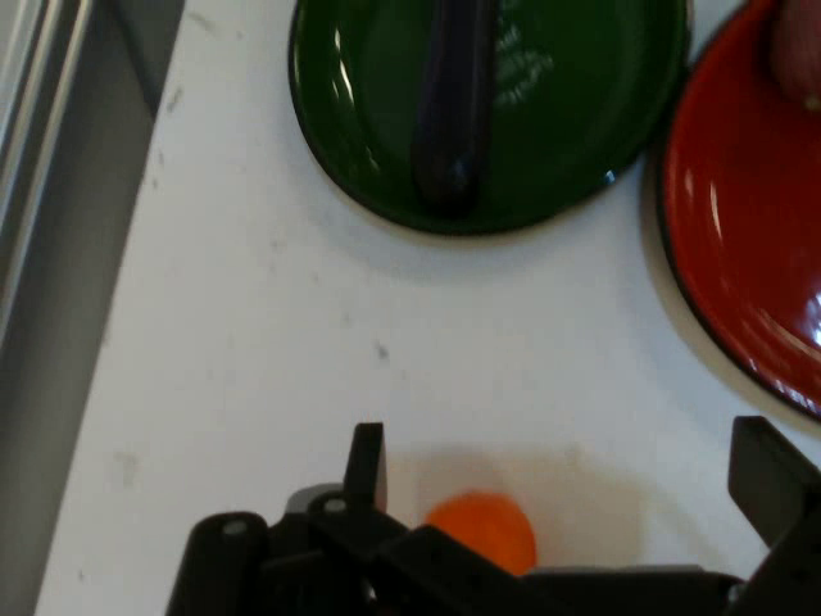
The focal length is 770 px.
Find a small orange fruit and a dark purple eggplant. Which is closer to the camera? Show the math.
Small orange fruit: pixel (481, 528), depth ≈ 37.1 cm
Dark purple eggplant: pixel (452, 108), depth ≈ 42.4 cm
Comparison: 37.1 < 42.4
Closer to the camera: small orange fruit
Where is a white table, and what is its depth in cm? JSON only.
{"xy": [257, 334], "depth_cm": 47.7}
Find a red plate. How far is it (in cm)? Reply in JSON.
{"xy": [738, 244], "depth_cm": 40.1}
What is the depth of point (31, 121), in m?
0.588
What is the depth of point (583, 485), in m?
0.411
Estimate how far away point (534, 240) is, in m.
0.439
